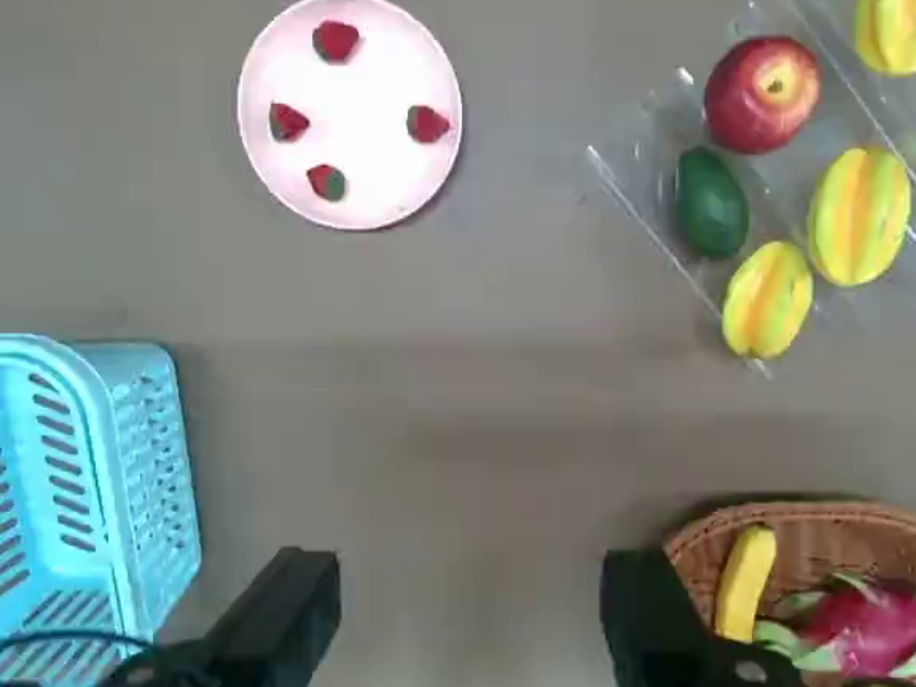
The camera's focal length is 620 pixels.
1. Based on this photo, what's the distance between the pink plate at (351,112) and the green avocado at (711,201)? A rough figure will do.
About 0.33 metres
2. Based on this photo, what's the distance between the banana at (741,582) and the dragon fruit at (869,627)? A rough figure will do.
About 0.13 metres
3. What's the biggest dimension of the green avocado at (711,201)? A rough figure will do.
About 0.09 metres
